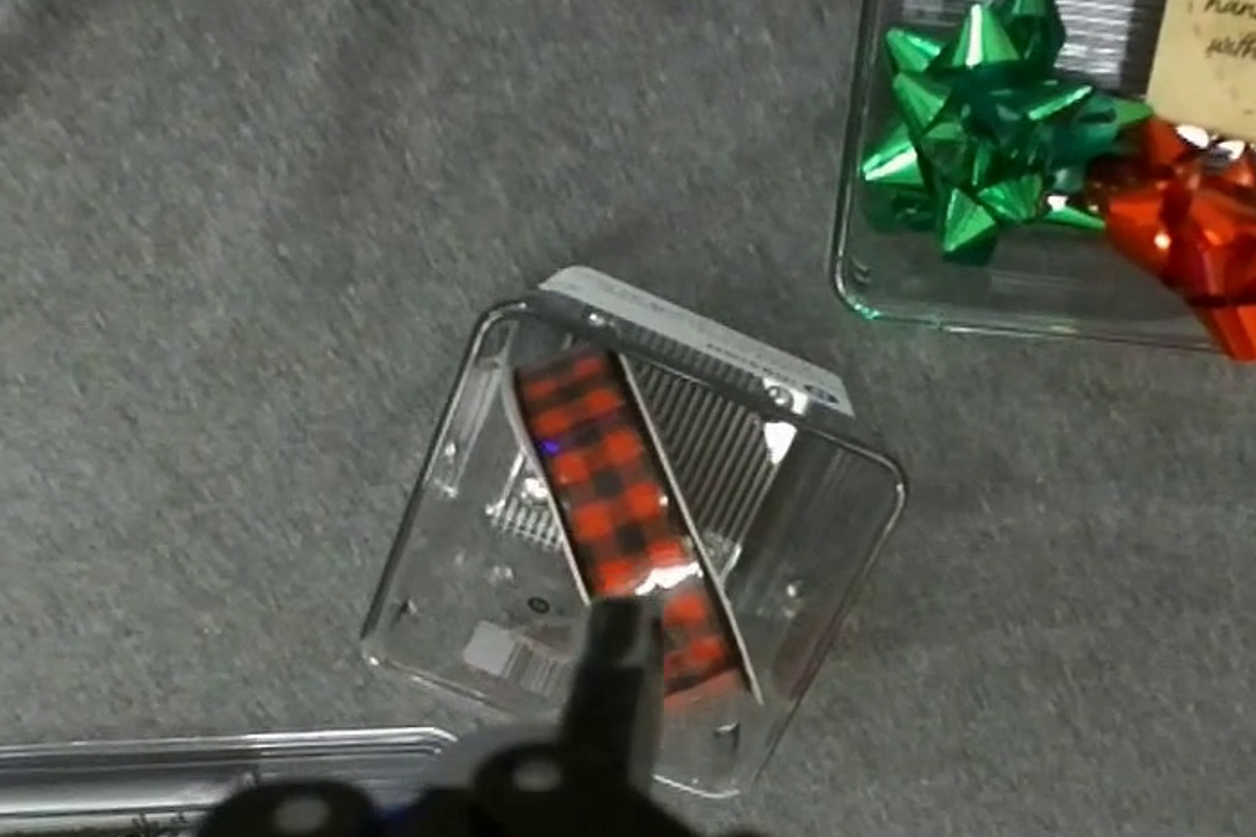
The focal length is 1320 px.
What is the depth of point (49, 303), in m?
0.363
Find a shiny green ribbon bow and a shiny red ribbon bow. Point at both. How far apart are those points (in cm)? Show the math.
Shiny green ribbon bow: pixel (990, 146), depth ~ 31.4 cm
Shiny red ribbon bow: pixel (1206, 227), depth ~ 29.3 cm
Offset in the image plane ~ 5.1 cm
Depth offset = 31.4 - 29.3 = 2.1 cm
Distance = sqrt(offset in the image plane**2 + depth offset**2) = sqrt(5.1**2 + 2.1**2) = 5.5 cm
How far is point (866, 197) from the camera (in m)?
0.341
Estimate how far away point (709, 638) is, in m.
0.295
